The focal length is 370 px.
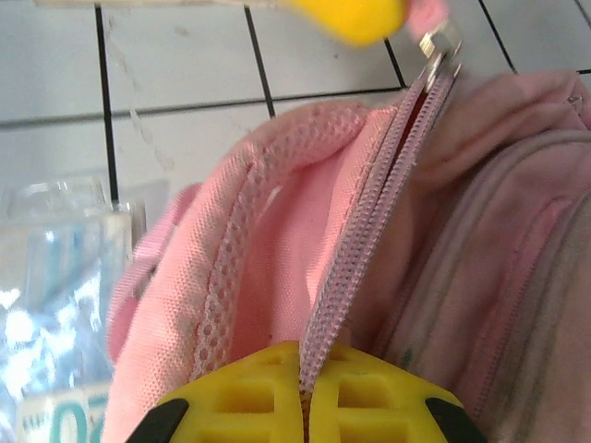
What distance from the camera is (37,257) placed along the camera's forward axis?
184 millimetres

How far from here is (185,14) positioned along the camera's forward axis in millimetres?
252

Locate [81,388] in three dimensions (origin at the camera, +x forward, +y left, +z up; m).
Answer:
(0.164, 0.097, -0.074)

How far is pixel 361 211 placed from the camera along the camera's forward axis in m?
0.081

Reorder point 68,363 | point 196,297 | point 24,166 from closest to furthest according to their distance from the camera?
point 196,297 → point 68,363 → point 24,166

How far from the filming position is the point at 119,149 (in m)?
0.213

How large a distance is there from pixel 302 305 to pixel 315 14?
0.076 metres

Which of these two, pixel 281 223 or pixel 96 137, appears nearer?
pixel 281 223

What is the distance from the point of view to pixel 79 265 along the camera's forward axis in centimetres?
18.6

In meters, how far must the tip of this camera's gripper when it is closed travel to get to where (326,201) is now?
0.043

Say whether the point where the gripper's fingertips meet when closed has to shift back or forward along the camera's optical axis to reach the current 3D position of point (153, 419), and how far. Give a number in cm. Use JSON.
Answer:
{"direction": "back", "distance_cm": 3.5}

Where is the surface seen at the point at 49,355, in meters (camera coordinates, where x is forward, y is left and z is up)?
(0.168, 0.115, -0.061)

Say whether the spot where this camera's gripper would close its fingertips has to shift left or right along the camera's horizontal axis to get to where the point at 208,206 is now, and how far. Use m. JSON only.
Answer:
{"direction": "left", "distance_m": 0.023}

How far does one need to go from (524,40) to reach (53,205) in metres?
0.366

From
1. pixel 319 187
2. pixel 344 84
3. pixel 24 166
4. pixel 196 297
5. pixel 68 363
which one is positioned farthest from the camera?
pixel 344 84

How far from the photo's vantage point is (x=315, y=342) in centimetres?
7.2

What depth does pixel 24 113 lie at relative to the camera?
0.692ft

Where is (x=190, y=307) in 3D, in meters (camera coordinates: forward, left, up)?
(0.080, 0.023, -0.018)

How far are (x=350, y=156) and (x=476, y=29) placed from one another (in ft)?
0.904

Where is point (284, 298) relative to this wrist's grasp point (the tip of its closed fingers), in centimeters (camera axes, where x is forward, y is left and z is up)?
(0.7, 0.5, 1.4)

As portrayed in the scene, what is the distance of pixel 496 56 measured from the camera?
287mm

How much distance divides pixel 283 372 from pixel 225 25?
0.254 meters

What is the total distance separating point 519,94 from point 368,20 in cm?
7.6

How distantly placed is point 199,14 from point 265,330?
0.797 ft

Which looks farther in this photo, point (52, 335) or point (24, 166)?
point (24, 166)

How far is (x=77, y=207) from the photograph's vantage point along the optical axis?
0.197m

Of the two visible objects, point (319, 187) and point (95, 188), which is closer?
point (319, 187)
